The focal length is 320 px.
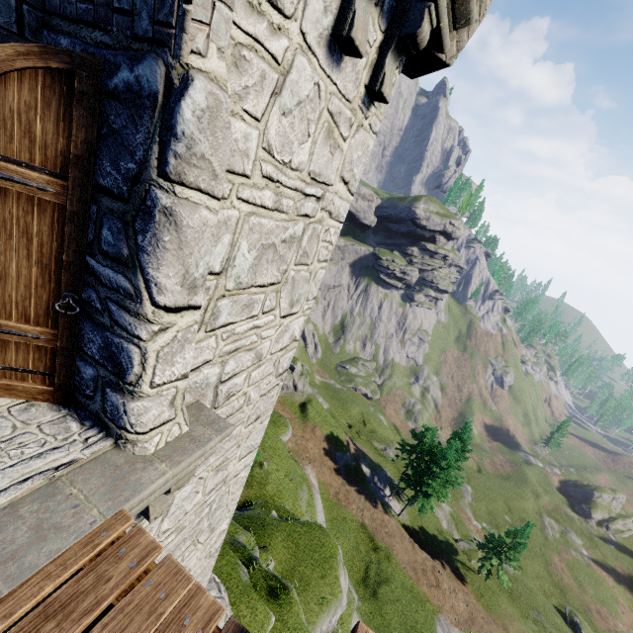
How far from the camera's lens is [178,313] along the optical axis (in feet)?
7.52

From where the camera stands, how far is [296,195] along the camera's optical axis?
329 centimetres

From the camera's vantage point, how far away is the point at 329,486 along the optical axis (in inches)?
1487

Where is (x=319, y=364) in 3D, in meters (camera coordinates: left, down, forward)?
(-0.79, 10.95, 72.25)

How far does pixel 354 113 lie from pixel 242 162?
6.04ft

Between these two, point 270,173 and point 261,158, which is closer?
point 261,158

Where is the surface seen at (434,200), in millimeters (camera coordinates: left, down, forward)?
(-29432, -28939, 78812)

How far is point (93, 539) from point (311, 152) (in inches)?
139

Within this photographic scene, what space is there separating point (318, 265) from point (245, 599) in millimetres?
14033

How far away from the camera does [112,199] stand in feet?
6.82

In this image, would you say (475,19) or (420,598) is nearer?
(475,19)

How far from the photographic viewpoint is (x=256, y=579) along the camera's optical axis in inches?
559

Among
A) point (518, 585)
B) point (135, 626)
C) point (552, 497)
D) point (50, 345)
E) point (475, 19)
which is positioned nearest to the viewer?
point (135, 626)

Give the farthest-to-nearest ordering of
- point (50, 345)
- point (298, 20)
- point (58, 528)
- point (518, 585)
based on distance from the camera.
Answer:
point (518, 585) → point (50, 345) → point (298, 20) → point (58, 528)

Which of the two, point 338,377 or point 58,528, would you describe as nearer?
point 58,528

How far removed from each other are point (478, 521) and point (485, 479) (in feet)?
44.7

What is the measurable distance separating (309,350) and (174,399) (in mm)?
66601

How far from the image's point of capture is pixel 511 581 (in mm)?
42625

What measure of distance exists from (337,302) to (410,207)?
28759 mm

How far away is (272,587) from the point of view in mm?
14062

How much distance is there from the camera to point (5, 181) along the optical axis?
79.7 inches

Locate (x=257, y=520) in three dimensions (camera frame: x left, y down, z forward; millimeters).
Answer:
(3472, 12049, 18672)

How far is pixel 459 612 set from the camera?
1265 inches
